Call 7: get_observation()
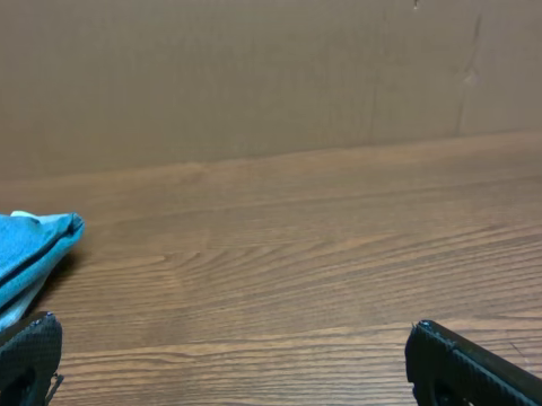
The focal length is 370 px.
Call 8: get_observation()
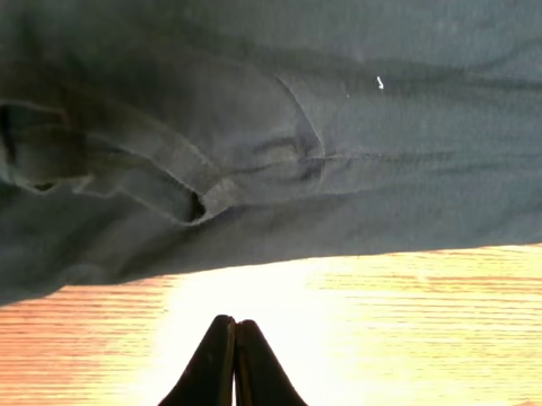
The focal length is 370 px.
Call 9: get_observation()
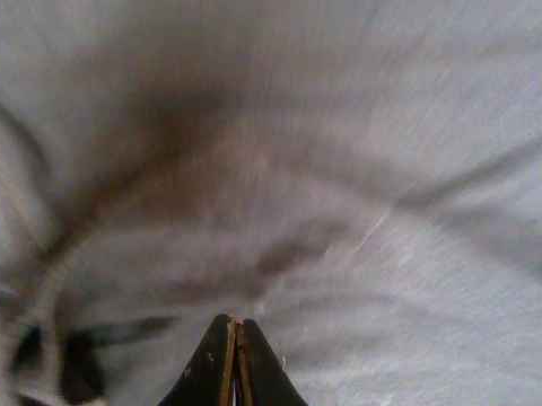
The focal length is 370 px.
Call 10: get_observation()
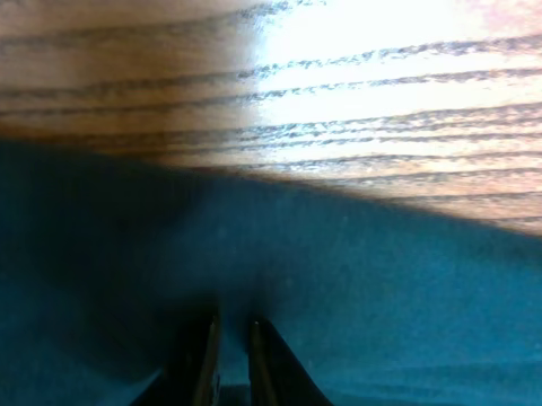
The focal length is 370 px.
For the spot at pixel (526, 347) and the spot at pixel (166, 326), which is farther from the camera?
spot at pixel (526, 347)
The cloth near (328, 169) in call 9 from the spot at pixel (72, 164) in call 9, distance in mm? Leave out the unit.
89
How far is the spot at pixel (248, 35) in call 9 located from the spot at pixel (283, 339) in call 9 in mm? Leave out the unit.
113
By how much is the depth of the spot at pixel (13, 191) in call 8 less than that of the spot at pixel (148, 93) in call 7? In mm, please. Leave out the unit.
413
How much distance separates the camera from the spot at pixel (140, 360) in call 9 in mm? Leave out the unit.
148
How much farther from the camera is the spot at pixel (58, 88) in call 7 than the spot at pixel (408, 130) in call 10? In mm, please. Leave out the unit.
430
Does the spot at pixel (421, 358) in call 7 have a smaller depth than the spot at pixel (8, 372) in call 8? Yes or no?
Yes.
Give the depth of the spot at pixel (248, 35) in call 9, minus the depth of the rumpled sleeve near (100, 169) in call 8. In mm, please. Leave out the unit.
-28
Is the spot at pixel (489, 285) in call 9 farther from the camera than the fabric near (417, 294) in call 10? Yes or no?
Yes.
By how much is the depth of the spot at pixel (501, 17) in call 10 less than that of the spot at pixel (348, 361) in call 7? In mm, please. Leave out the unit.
180
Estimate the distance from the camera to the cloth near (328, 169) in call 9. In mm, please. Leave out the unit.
131
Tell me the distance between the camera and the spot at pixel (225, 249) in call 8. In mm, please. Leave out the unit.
170
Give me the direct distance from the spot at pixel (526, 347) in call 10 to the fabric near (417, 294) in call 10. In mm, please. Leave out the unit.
48
